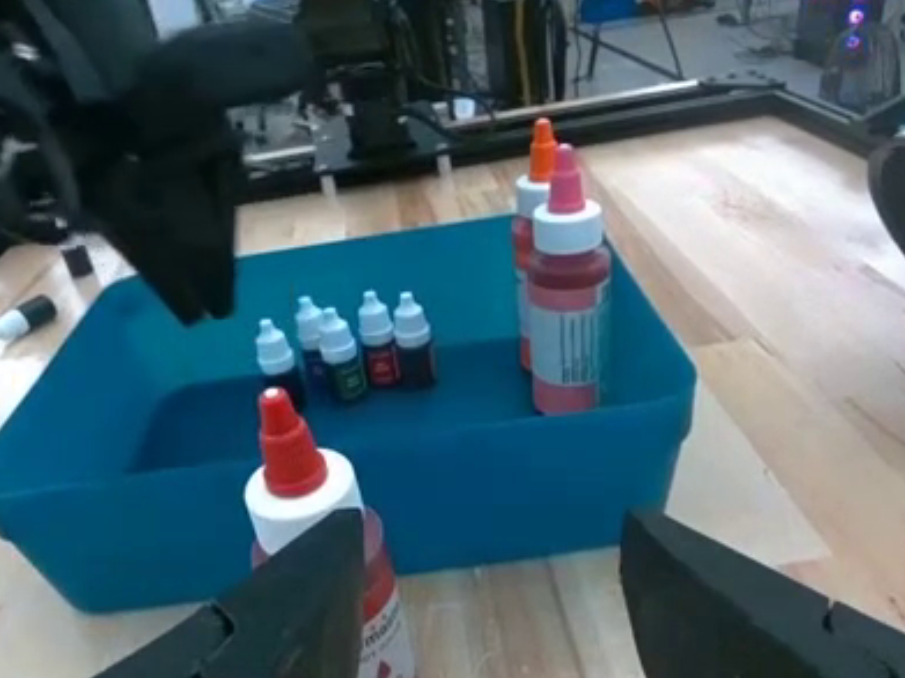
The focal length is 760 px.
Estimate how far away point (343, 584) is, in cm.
8.7
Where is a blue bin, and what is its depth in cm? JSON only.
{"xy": [473, 470], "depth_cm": 24.7}
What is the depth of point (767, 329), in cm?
39.0
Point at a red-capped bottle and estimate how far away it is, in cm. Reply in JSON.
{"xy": [304, 484], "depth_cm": 17.1}
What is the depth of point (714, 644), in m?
0.079
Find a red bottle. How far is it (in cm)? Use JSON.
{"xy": [570, 262], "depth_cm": 30.0}
